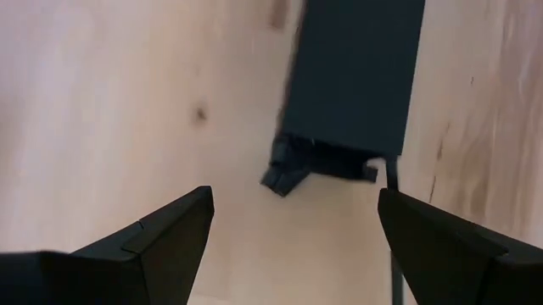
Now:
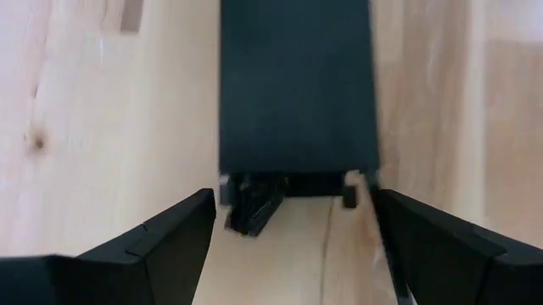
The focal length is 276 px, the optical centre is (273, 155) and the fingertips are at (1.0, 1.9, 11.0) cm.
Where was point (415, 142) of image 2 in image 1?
[505, 140]
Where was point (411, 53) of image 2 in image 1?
[506, 68]
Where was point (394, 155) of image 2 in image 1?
[486, 149]
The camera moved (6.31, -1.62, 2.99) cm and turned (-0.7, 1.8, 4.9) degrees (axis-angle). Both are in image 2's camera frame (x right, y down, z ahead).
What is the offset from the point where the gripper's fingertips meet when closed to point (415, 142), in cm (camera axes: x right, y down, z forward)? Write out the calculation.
In image 1: (505, 140)
Lens distortion: small
Without the rotation = (505, 140) rotated by (0.7, -1.8, -4.9) degrees = (489, 118)
Shift in x = 489 - 415 = 74 px
Pixels from centre = 489 - 273 = 216 px
Depth = (focal length * move right - pixels from centre * move ahead) / shift = (276 * 6.31 - 216 * 2.99) / 74 = (1741.56 - 645.84) / 74 = 1095.72 / 74 = 14.8 cm
Right of the camera = (x - centre x) * depth / focal length = (415 - 273) * 14.8 / 276 = 7.6 cm
Down from the camera = (y - centre y) * depth / focal length = (142 - 155) * 14.8 / 276 = -0.7 cm
From the fingertips = (right, down, depth) - fingertips = (7.6, -0.7, 14.8) - (1.0, 1.9, 11.0) = (6.6, -2.6, 3.8) cm
Would the fingertips close on that exact spot? no
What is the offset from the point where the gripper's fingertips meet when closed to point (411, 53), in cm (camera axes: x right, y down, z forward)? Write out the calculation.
In image 1: (506, 68)
Lens distortion: small
Without the rotation = (506, 68) rotated by (0.7, -1.8, -4.9) degrees = (484, 48)
Shift in x = 484 - 411 = 73 px
Pixels from centre = 484 - 273 = 211 px
Depth = (focal length * move right - pixels from centre * move ahead) / shift = (276 * 6.31 - 211 * 2.99) / 73 = (1741.56 - 630.89) / 73 = 1110.67 / 73 = 15.2 cm
Right of the camera = (x - centre x) * depth / focal length = (411 - 273) * 15.2 / 276 = 7.6 cm
Down from the camera = (y - centre y) * depth / focal length = (53 - 155) * 15.2 / 276 = -5.6 cm
From the fingertips = (right, down, depth) - fingertips = (7.6, -5.6, 15.2) - (1.0, 1.9, 11.0) = (6.6, -7.5, 4.2) cm
Would the fingertips close on that exact spot? no
